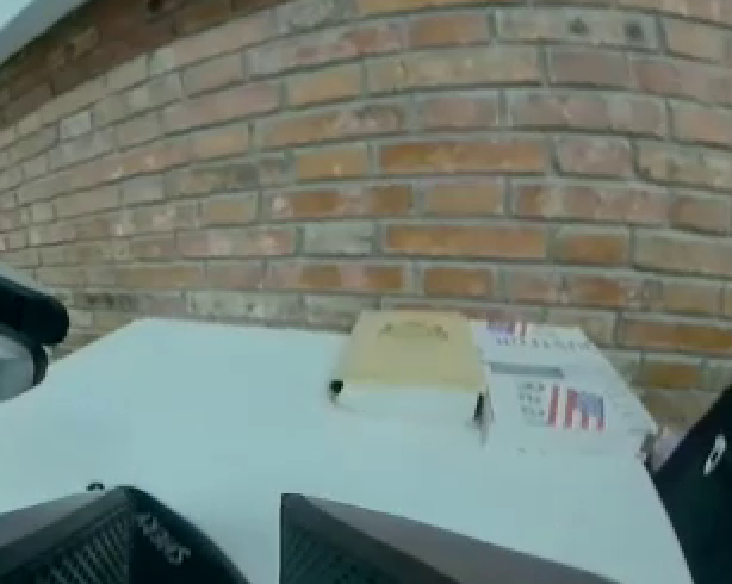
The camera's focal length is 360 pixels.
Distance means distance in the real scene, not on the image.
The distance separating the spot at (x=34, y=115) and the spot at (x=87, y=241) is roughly 36.2 centimetres.
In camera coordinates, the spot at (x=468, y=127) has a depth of 50.4 centimetres.
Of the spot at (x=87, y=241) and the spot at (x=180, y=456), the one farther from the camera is the spot at (x=87, y=241).
